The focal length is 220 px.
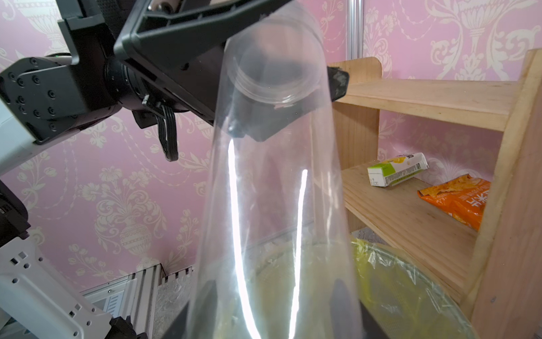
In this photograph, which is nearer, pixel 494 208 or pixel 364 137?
pixel 494 208

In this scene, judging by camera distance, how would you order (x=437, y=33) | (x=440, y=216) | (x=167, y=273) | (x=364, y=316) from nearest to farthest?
(x=364, y=316) → (x=440, y=216) → (x=437, y=33) → (x=167, y=273)

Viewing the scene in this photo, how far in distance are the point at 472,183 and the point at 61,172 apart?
2.946ft

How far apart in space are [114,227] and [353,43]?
0.875 metres

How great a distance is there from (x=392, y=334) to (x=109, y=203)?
28.68 inches

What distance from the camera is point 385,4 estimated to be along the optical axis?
59.3cm

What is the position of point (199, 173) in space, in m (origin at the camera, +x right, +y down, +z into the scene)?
(-0.214, 0.012, 0.676)

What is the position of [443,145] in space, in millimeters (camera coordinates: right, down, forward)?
(416, -54, 541)

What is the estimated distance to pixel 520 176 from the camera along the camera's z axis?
0.210m

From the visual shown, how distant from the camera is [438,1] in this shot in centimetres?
47.6

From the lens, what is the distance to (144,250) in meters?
0.691

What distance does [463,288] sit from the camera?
282 mm

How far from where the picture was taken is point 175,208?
68.3 centimetres

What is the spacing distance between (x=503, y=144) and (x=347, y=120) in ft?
1.296

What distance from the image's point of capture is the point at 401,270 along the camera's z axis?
27.3 cm

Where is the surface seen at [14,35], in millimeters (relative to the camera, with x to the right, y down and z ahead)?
(-525, -255, 454)

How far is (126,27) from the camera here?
10.8 centimetres

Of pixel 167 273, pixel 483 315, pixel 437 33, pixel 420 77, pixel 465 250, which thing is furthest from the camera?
pixel 167 273

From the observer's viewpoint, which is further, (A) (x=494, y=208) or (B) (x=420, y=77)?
(B) (x=420, y=77)

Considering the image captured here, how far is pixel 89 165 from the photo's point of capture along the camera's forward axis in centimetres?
57.1

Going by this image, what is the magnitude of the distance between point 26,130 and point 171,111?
132 millimetres

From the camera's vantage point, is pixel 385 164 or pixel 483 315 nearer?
pixel 483 315

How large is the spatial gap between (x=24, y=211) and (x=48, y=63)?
0.282 m
